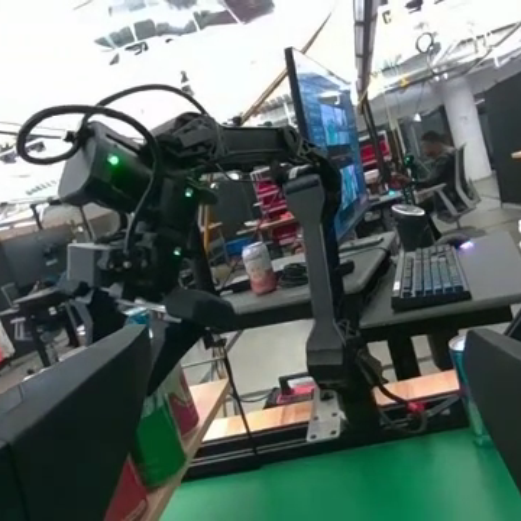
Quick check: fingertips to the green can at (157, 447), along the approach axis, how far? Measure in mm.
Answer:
266 mm ahead.
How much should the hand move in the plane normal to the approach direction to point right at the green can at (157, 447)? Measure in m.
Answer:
It's 0.116 m left and 0.264 m down in the gripper's frame.
